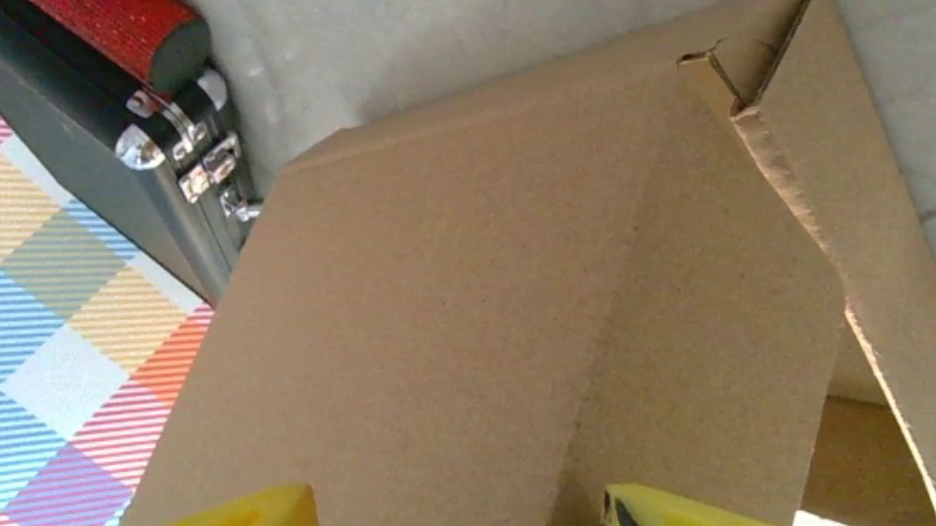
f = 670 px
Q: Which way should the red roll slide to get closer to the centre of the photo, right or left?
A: right
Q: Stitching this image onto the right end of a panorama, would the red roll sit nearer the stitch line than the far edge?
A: yes
